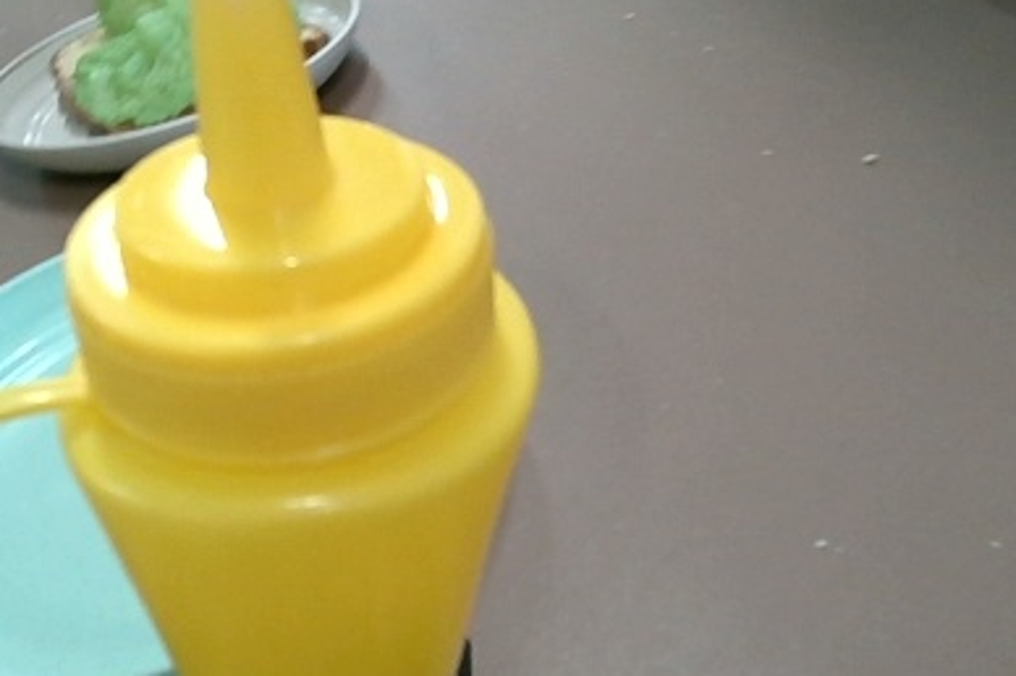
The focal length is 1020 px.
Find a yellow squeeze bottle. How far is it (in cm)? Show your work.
Position in the image: (294, 436)
Opposite edges: (79, 342), (516, 452)
Apparent size = √((516 - 79)² + (452 - 342)²) = 451 px
Real size ≈ 3.7 cm
Distance = focal length · real size / apparent size = 1020 · 3.7 / 451 = 8.4 cm
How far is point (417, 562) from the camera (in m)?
0.085
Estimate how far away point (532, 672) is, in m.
0.223
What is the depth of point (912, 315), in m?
0.288
